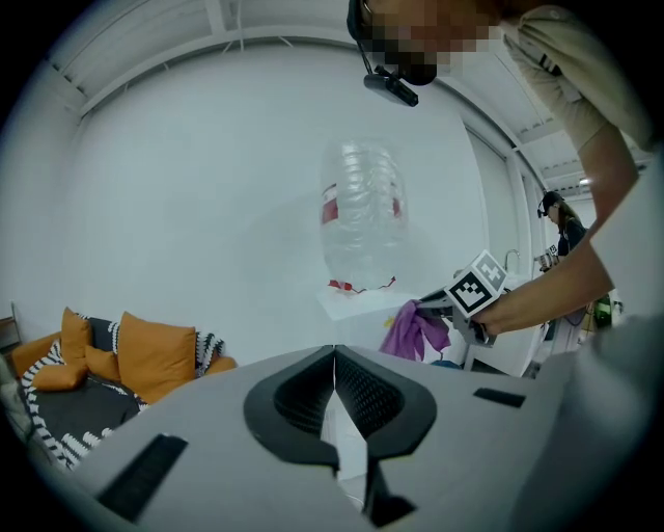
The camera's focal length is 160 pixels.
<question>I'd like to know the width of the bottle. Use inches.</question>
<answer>Measured across, the bottle comes to 9.3 inches.</answer>
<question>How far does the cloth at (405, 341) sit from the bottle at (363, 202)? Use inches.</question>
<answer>The estimated distance from the cloth at (405, 341) to the bottle at (363, 202) is 14.2 inches.</answer>
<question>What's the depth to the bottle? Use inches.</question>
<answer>The photo places the bottle at a depth of 14.8 inches.</answer>
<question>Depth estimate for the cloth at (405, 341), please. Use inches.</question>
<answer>The scene depth at the cloth at (405, 341) is 13.3 inches.</answer>
